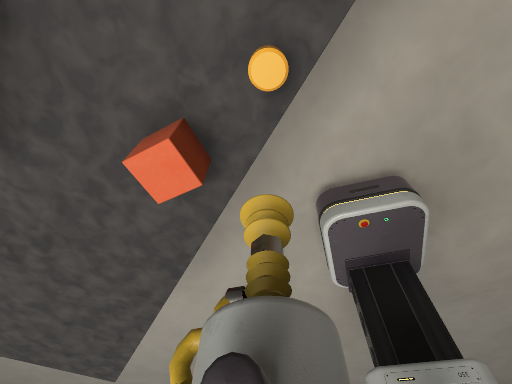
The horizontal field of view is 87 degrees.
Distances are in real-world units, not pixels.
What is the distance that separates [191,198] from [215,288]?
162.1cm

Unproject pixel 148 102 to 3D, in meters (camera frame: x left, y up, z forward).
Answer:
(0.159, 0.132, 0.396)

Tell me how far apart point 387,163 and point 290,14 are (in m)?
1.18

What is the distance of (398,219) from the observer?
3.992ft

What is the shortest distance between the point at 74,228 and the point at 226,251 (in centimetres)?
123.4

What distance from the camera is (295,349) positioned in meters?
0.06

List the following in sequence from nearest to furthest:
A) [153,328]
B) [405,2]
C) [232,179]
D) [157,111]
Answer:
[157,111]
[232,179]
[405,2]
[153,328]

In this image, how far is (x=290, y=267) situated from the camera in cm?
179.9

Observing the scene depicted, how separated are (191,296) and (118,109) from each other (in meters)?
1.87

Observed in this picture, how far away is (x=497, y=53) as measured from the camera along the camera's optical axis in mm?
1050

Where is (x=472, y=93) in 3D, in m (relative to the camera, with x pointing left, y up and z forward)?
(-0.918, 0.418, 1.137)

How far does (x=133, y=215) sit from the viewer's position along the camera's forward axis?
0.52 meters

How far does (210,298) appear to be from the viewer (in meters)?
2.02

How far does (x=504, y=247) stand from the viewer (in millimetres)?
1643

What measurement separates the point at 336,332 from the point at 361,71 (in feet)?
4.03

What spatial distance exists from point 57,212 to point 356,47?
3.678 feet

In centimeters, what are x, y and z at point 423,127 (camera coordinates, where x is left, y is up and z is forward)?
(-76.7, 29.5, 122.7)

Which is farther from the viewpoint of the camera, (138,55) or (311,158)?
(311,158)

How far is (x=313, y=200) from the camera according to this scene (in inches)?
58.20

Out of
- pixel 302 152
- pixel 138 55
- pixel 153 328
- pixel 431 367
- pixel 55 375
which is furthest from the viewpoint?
pixel 55 375

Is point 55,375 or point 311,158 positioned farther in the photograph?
point 55,375

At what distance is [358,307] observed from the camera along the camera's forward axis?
131.2 centimetres

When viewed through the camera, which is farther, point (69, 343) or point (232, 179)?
point (69, 343)
